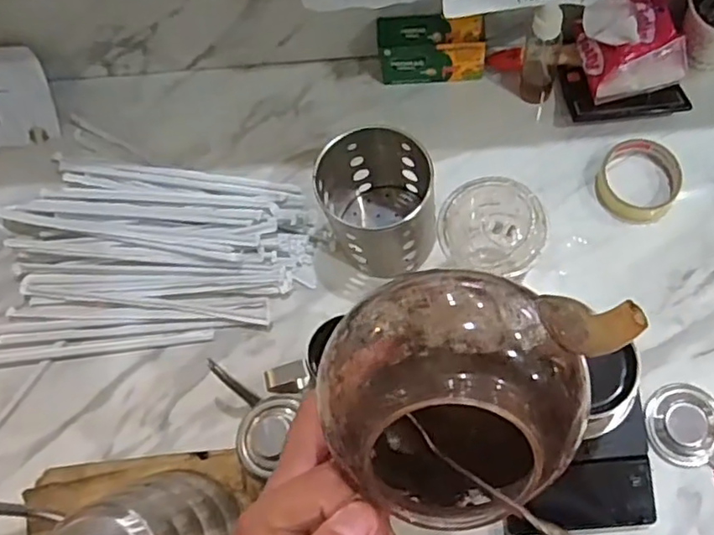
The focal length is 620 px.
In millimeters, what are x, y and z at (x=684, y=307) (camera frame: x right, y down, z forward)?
(326, 40, 574)

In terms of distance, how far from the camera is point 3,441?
2.078 ft

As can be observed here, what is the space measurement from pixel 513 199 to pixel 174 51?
1.393 feet

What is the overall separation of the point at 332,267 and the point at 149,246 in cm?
17.3

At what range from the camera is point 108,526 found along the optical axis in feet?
1.537

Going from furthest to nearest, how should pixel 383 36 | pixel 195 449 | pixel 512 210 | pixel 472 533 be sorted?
pixel 383 36 → pixel 195 449 → pixel 472 533 → pixel 512 210

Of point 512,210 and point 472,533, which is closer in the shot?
point 512,210

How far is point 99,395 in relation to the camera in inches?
25.16

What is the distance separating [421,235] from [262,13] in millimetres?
287

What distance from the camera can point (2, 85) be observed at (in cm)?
72.9

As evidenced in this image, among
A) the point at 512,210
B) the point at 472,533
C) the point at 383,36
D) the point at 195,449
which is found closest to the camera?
the point at 512,210

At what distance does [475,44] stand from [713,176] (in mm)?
292

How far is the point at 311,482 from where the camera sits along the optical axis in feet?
0.869

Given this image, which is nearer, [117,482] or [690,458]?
[690,458]

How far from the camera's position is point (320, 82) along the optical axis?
0.725m

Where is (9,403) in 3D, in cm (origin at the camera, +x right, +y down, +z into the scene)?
(-31.3, 12.6, 64.4)

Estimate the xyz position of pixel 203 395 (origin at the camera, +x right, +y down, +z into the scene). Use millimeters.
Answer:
(-138, 120, 621)

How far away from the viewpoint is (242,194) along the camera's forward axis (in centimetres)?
65.8

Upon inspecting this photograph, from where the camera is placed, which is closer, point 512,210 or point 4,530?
point 512,210

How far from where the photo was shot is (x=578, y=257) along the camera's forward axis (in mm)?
602

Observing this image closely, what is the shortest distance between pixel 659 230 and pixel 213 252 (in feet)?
1.459

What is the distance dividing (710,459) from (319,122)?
52.6cm

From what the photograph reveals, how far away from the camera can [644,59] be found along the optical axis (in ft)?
1.900
